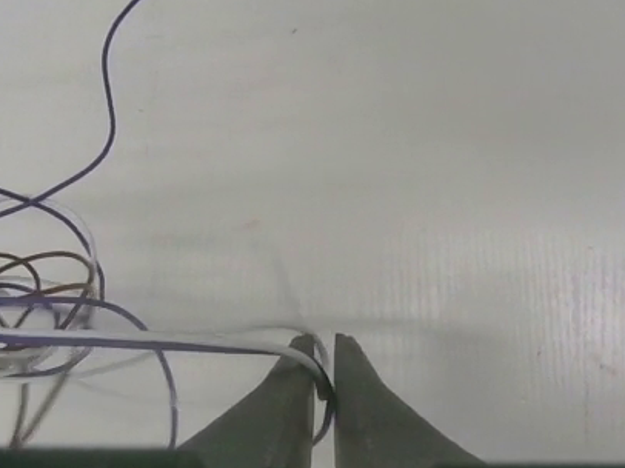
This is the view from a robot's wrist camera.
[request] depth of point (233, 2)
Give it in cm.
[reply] 35.8 cm
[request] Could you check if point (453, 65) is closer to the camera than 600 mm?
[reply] yes
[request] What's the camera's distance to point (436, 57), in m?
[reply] 0.318 m
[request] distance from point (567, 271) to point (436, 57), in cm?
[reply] 12.7 cm
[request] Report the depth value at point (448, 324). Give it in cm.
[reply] 29.1 cm
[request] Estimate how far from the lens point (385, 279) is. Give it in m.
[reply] 0.304 m
